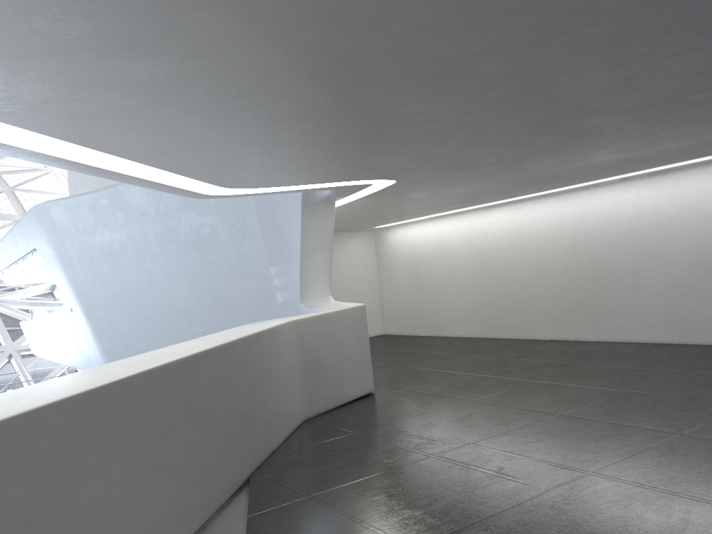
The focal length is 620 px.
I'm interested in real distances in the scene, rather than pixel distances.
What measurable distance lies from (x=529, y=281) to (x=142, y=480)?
13.6 metres

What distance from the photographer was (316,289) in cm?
1371

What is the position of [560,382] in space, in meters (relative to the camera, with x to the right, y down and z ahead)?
(3.63, 2.06, 10.97)

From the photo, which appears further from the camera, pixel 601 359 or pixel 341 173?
pixel 601 359

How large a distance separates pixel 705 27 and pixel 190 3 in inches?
156

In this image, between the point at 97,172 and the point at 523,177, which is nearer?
the point at 97,172

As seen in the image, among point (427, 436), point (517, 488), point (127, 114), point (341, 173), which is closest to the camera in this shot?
point (127, 114)

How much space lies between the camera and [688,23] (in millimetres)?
4701

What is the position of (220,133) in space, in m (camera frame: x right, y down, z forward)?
(-1.30, -1.28, 5.90)

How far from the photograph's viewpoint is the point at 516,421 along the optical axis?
8.68 meters

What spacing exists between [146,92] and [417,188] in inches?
325

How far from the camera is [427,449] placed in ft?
25.6

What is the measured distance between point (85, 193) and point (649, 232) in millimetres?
16144

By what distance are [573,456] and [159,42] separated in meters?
6.00

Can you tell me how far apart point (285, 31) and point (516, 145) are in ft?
18.7

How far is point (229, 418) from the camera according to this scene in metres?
7.09

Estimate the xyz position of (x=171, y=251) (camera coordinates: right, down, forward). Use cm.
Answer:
(-526, -45, 1755)

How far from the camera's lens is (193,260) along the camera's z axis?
17134 millimetres

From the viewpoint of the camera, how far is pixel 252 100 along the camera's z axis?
5047mm

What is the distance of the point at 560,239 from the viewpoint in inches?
632

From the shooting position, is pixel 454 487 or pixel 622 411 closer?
pixel 454 487

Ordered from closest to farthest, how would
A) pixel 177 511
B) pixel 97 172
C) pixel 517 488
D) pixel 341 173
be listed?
1. pixel 177 511
2. pixel 517 488
3. pixel 97 172
4. pixel 341 173

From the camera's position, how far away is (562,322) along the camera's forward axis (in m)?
16.2
